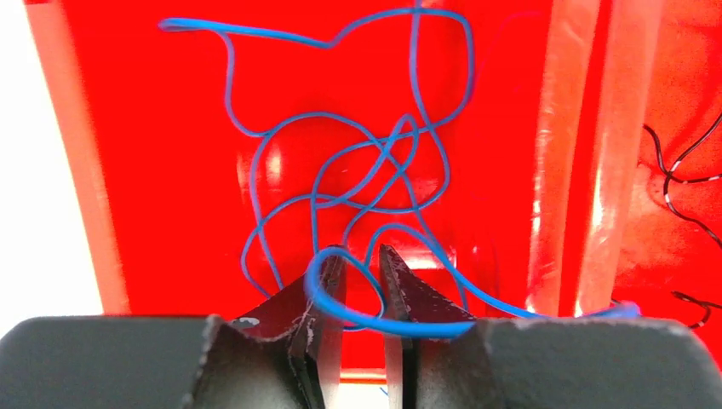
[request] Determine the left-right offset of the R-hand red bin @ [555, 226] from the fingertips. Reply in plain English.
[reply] 42 mm to the right, roughly.
